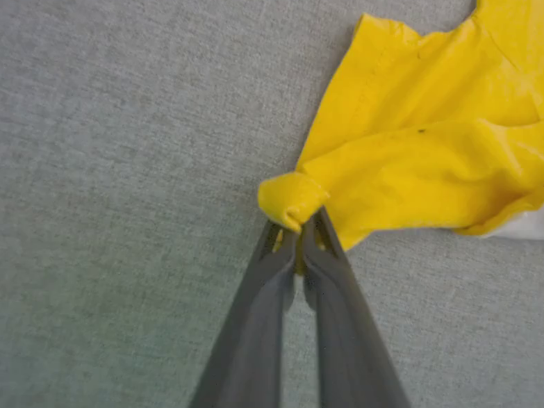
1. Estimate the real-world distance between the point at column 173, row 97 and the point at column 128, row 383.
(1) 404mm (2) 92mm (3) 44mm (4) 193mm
2
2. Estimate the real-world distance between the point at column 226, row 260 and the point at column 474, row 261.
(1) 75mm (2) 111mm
2
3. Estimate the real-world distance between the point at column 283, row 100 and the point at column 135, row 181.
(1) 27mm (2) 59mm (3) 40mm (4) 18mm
2
